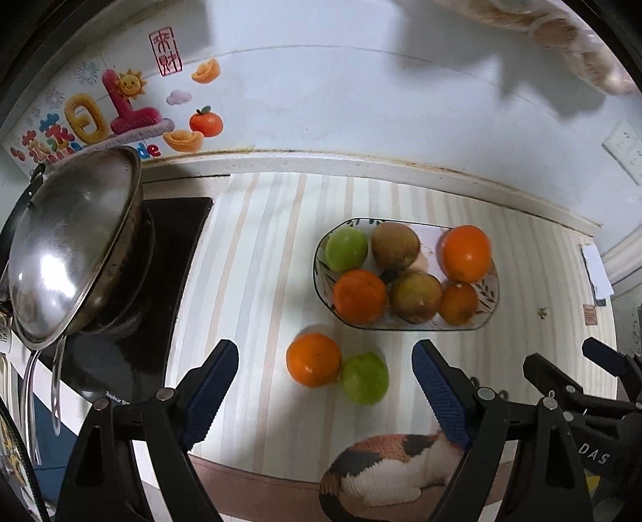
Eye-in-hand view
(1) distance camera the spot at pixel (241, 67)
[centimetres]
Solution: 25.2 centimetres
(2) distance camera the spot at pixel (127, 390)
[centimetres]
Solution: 25.4 centimetres
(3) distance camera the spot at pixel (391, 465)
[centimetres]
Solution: 22.9 centimetres
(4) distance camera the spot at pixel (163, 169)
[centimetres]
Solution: 41.4 centimetres
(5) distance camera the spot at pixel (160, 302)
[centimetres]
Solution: 31.8 centimetres
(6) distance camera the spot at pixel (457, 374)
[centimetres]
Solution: 7.7 centimetres
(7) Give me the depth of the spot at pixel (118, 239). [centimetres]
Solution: 20.1 centimetres
